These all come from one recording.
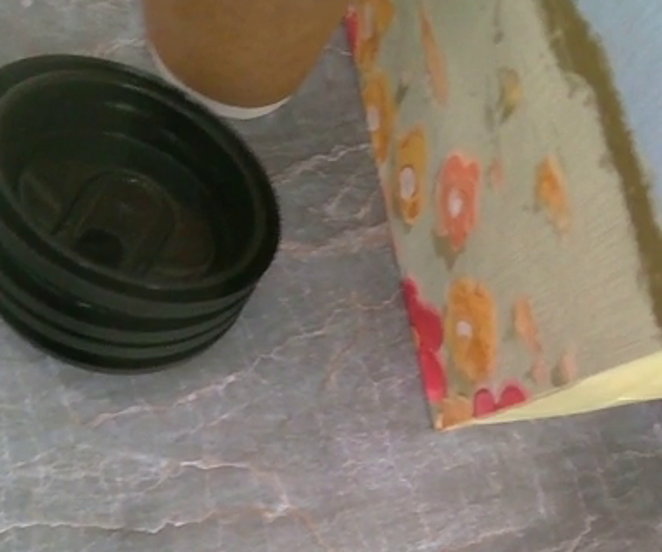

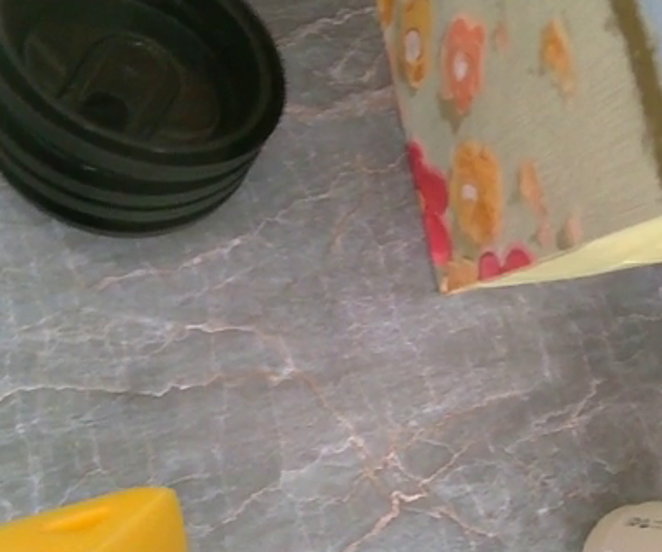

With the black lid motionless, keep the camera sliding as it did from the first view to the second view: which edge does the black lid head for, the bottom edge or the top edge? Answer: the top edge
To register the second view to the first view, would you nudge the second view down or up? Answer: down
